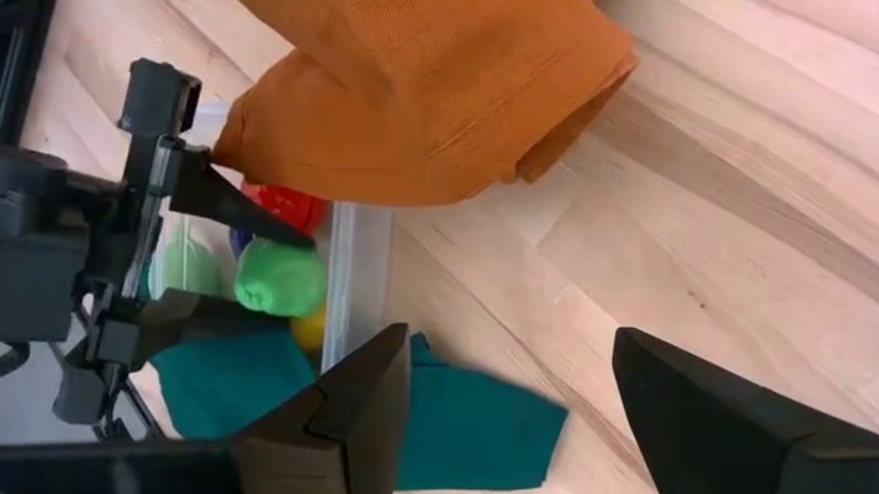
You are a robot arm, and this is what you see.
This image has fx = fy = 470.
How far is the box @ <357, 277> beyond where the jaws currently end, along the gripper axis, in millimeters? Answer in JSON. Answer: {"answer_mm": 151}
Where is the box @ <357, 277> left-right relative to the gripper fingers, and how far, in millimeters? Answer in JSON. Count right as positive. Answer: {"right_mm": -72}
